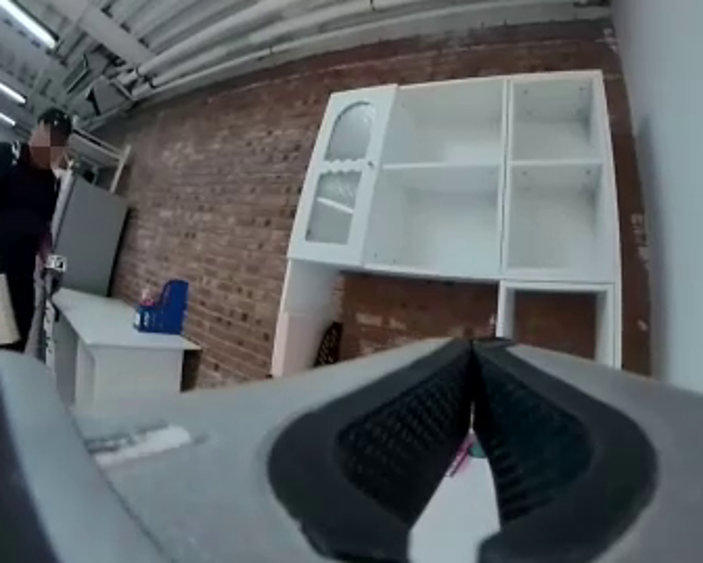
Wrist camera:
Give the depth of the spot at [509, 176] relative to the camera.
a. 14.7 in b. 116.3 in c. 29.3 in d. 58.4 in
c

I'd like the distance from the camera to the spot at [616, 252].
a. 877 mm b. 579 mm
b

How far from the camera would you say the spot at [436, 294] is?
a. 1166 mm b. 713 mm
a

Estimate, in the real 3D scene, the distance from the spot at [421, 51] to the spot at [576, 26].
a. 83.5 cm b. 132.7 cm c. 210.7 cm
a

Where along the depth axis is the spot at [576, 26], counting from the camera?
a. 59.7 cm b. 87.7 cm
b

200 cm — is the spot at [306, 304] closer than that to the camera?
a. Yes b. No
a

